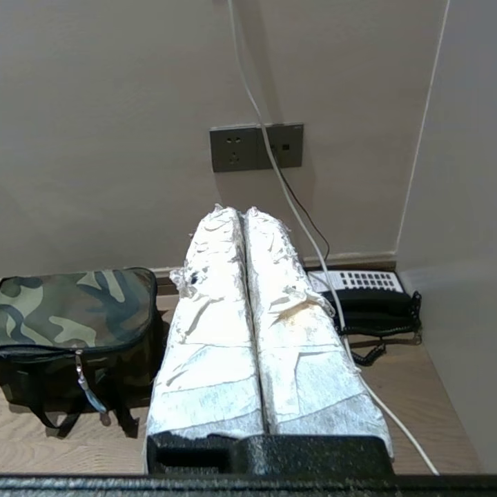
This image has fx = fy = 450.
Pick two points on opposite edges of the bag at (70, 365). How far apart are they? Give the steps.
Physical span ≈ 27.9 cm
Endpoints: (64, 274), (75, 421)
Apparent span = √((75 - 64)² + (421 - 274)²) = 147 px
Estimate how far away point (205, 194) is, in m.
0.909
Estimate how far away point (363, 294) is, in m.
0.906
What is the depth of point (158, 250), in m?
1.002
